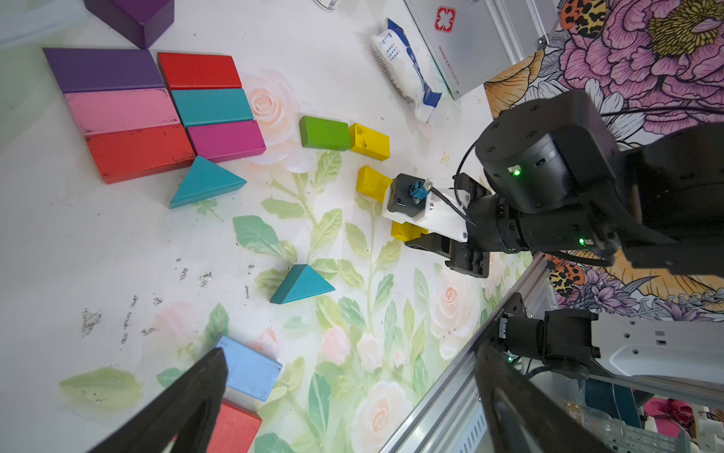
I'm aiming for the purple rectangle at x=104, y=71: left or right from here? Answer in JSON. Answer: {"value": "left"}
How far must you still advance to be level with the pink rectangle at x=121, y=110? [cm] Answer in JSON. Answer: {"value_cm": 14.0}
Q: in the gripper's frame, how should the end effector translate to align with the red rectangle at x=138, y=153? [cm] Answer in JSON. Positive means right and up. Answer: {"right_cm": -16.1, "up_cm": 4.3}
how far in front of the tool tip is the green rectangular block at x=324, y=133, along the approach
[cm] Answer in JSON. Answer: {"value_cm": 24.3}
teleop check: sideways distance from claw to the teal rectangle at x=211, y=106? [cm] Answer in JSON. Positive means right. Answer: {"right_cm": -12.6}
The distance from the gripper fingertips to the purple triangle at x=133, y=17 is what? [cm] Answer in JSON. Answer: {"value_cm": 27.2}
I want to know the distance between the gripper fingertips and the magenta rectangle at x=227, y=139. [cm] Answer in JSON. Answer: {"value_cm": 21.3}
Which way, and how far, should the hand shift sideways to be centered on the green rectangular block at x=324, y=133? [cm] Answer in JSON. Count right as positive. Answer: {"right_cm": -3.4}
